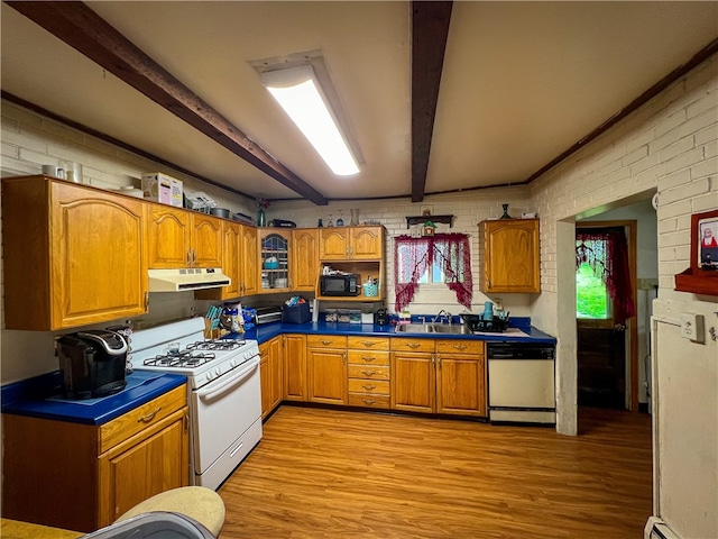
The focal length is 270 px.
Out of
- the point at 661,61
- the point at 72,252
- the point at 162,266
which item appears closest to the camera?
the point at 661,61

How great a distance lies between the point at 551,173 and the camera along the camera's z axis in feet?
8.54

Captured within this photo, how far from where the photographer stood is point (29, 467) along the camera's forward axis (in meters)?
1.37

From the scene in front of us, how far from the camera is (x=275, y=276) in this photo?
3.43 meters

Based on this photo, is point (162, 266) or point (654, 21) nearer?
point (654, 21)

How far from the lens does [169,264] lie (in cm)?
205

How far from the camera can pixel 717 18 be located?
3.30ft

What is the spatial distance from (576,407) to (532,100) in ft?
8.57

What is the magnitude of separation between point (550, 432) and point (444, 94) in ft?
9.78

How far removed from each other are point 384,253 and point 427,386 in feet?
5.24

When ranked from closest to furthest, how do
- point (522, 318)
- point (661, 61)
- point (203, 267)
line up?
point (661, 61)
point (203, 267)
point (522, 318)

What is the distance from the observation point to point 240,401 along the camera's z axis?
2182 mm

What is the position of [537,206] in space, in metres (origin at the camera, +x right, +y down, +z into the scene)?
(1.90, -0.67, 2.91)

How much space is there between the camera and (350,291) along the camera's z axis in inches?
129

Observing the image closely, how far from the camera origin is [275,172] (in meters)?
2.37

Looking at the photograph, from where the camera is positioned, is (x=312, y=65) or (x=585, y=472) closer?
(x=312, y=65)

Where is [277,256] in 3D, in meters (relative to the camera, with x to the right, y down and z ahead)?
(-1.01, -0.16, 3.40)

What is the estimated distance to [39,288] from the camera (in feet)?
4.50

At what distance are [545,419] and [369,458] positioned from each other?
174 cm

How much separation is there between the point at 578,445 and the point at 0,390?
3.95 meters

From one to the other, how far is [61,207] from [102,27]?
0.89 meters

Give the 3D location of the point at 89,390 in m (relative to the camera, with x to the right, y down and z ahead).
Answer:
(-1.47, 0.66, 1.48)

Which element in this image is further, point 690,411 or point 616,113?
point 616,113
